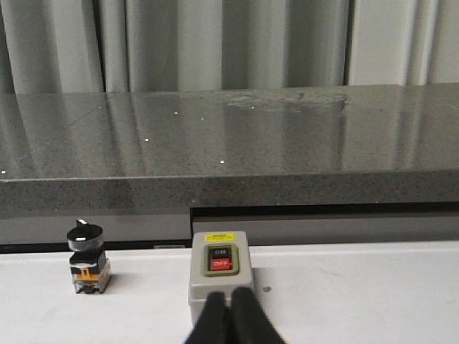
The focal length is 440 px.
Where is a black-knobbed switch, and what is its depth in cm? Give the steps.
Location: (87, 258)
Endpoints: (85, 221), (92, 292)
Size in pixels = √((92 - 85)² + (292 - 221)²) = 71 px
True size ≈ 7.4 cm
Distance from the camera = focal length · true size / size in pixels = 440 · 7.4 / 71 = 45.9 cm
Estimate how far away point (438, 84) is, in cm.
106.0
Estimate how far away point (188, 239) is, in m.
0.55
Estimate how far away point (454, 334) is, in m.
0.39
